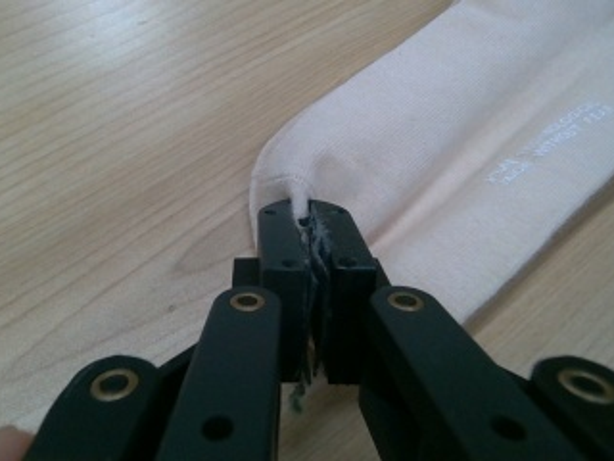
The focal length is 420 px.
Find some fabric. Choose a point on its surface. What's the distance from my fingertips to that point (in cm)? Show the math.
Where the fingertips would meet: at (294, 258), depth ≈ 11.4 cm
Fabric: at (467, 141), depth ≈ 12.4 cm
Forward = object depth − fingertip depth = 12.4 − 11.4 = 1.0 cm
Right of the fingertips ≈ 5.3 cm
Down from the fingertips ≈ -3.4 cm
Straight-line distance = √(forward² + right² + down²) = √(1.0² + 5.3² + (-3.4)²) = 6.4 cm
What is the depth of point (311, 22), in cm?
16.0
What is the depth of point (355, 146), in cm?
11.8
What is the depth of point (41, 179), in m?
0.129
